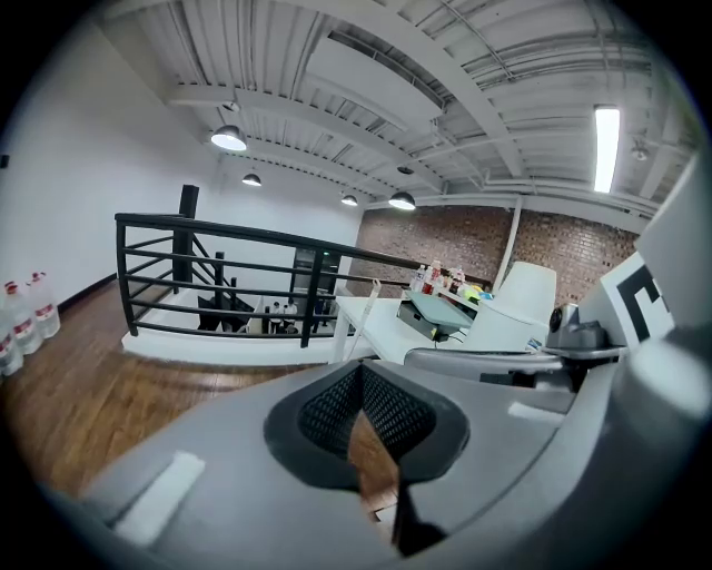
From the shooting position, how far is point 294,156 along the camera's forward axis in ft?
11.408

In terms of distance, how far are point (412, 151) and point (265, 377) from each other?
3951 mm

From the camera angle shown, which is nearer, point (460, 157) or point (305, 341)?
point (305, 341)

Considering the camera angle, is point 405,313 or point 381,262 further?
point 381,262

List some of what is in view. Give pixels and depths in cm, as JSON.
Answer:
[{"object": "broom", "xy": [373, 294], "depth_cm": 54.5}]

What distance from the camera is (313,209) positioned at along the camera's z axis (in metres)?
5.722

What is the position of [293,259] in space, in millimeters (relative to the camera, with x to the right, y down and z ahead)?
(-2295, -781, 5872)

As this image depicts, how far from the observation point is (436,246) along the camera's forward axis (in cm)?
364.4

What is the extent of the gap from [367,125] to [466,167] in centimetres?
188.4

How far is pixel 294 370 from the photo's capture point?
3.855 ft

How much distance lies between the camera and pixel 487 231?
261.4cm

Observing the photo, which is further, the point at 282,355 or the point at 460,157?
the point at 460,157

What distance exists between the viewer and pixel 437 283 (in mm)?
1299

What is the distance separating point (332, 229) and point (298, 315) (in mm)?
5616

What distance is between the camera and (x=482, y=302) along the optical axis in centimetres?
33.7

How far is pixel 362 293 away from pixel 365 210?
343.4cm

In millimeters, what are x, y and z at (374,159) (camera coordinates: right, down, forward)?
(426, -2850, 3416)

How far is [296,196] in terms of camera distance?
17.408ft
